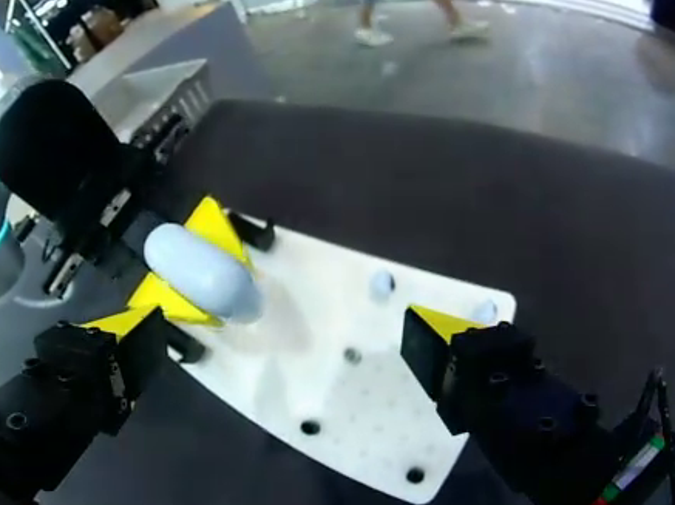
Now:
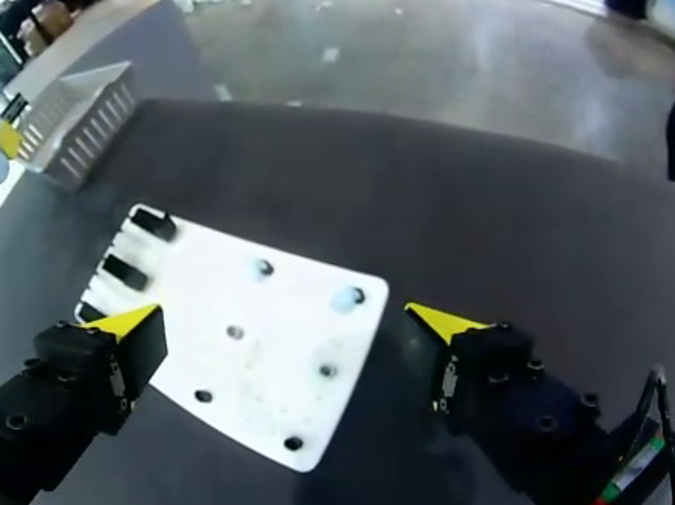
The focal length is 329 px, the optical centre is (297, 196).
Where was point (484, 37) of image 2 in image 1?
[537, 53]
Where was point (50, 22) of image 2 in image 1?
[100, 29]
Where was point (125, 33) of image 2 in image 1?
[186, 37]
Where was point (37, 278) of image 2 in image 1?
[95, 278]
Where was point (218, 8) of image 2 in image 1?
[272, 20]
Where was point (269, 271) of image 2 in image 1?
[386, 277]
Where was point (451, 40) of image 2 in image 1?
[507, 56]
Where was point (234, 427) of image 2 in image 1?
[339, 449]
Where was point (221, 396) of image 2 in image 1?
[327, 415]
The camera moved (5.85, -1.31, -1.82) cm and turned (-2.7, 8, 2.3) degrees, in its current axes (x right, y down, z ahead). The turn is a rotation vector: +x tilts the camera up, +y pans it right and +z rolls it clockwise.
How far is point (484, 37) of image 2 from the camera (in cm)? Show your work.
In image 1: (537, 53)
Lens distortion: too large to triangulate
Depth by eye: about 150.3 cm
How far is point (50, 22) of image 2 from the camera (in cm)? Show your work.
In image 1: (100, 29)
Lens distortion: too large to triangulate
Depth by eye: about 400.3 cm
